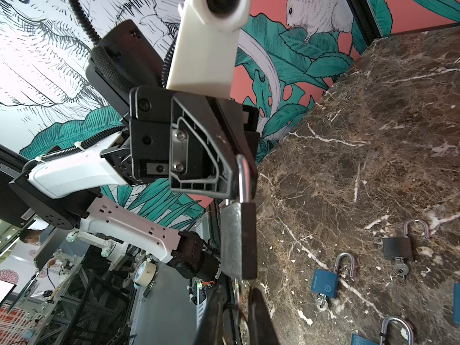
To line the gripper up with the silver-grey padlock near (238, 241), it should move 0 cm right and 3 cm up.
